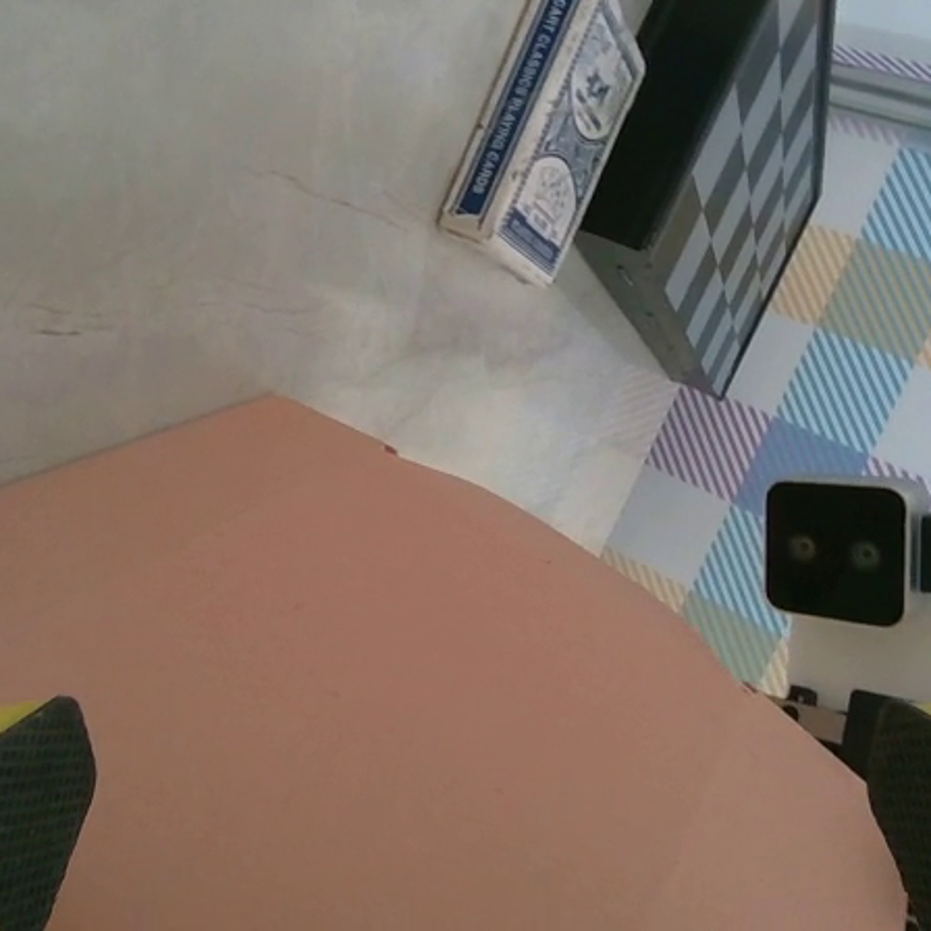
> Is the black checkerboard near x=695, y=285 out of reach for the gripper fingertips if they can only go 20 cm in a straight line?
Yes
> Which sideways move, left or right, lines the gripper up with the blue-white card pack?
Right
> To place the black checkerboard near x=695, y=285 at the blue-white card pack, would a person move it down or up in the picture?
Up
